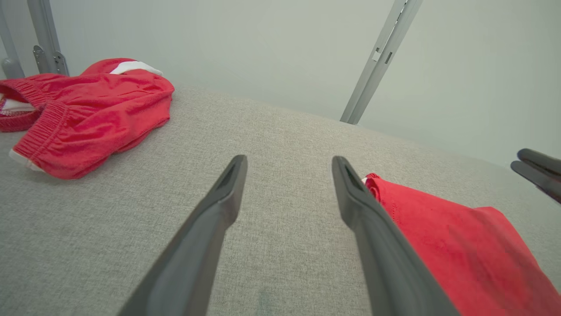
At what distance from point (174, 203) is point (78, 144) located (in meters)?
0.097

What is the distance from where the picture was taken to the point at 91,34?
0.625m

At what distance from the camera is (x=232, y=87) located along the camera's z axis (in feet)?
2.350

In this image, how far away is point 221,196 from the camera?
0.249 ft

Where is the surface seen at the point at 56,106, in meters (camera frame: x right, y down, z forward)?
(-0.208, -0.040, 0.187)

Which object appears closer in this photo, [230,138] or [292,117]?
[230,138]

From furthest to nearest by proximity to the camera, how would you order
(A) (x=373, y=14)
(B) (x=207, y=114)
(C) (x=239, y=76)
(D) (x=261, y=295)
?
(C) (x=239, y=76), (A) (x=373, y=14), (B) (x=207, y=114), (D) (x=261, y=295)

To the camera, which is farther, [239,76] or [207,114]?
[239,76]

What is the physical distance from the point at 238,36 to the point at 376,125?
0.564 m

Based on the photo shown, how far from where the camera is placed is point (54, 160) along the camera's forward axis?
0.166 m

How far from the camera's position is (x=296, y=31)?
61.8 cm

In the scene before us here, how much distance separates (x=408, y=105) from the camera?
744 millimetres

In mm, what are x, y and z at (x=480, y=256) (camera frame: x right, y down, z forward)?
(226, 120, 231)

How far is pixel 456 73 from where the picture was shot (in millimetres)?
675

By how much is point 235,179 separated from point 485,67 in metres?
0.932

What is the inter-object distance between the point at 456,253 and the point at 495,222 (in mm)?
94

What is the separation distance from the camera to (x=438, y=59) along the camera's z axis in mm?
654

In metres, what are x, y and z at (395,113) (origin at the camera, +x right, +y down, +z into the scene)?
(0.412, -0.135, 0.763)

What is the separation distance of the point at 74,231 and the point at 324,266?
0.206 m

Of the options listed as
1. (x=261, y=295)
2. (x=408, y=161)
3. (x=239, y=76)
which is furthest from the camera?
(x=239, y=76)

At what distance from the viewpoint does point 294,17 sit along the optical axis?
0.597 metres

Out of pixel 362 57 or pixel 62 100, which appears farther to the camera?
pixel 362 57

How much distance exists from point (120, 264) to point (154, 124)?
162 millimetres
